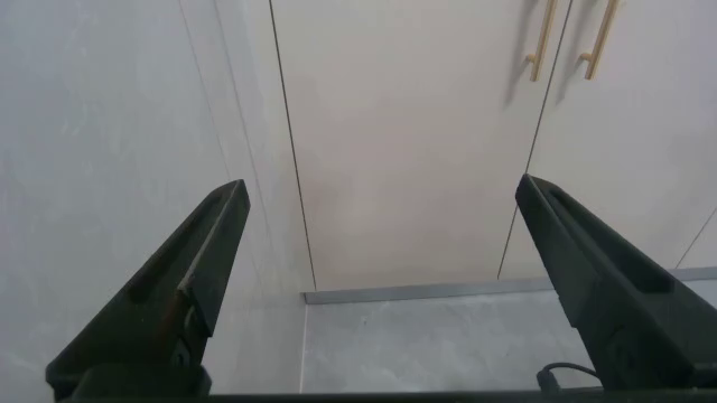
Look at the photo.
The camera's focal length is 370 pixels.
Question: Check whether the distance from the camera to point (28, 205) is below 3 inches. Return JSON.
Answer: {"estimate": false}

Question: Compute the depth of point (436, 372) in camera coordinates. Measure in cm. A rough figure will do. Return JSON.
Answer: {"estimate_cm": 74}

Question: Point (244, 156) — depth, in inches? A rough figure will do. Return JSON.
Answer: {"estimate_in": 16}

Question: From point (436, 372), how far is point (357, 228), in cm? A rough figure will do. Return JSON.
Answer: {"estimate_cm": 34}

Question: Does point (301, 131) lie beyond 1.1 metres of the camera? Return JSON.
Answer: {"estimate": false}

